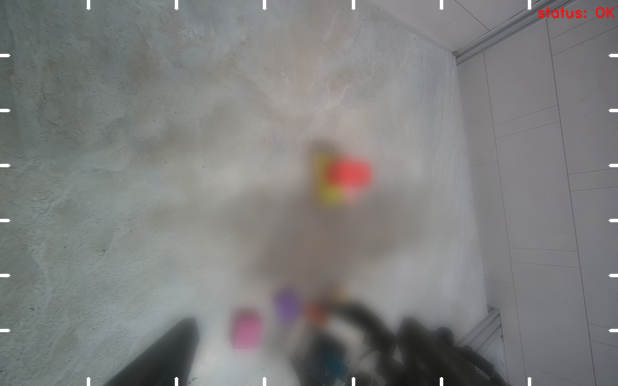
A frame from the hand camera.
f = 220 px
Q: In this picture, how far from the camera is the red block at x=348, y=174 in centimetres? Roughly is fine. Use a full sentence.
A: The distance from the camera to the red block at x=348, y=174 comes out to 30 centimetres.
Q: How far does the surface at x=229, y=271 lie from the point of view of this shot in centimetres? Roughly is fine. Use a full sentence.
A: The depth of the surface at x=229, y=271 is 26 centimetres.
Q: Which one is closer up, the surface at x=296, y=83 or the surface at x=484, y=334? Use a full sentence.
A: Of the surface at x=484, y=334 and the surface at x=296, y=83, the one nearer the lens is the surface at x=296, y=83.
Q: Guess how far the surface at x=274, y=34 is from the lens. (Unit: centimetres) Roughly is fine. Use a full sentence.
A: Seen from the camera, the surface at x=274, y=34 lies at a depth of 32 centimetres.
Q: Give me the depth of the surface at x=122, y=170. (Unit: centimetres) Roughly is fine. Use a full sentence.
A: The photo places the surface at x=122, y=170 at a depth of 21 centimetres.
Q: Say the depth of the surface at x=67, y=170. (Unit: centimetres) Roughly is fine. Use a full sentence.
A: The camera sees the surface at x=67, y=170 at a depth of 19 centimetres.
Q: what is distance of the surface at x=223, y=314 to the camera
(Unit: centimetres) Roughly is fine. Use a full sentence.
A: The surface at x=223, y=314 has a depth from the camera of 25 centimetres.
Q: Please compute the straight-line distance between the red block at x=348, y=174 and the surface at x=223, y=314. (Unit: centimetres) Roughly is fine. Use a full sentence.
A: Going straight from the red block at x=348, y=174 to the surface at x=223, y=314 covers 23 centimetres.
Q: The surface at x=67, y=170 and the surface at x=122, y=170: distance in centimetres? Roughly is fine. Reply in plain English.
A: Straight-line distance, the surface at x=67, y=170 to the surface at x=122, y=170: 4 centimetres.
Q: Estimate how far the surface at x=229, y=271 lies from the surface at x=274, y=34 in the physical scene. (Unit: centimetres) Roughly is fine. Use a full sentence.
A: In the real scene, the surface at x=274, y=34 and the surface at x=229, y=271 are separated by 32 centimetres, point to point.
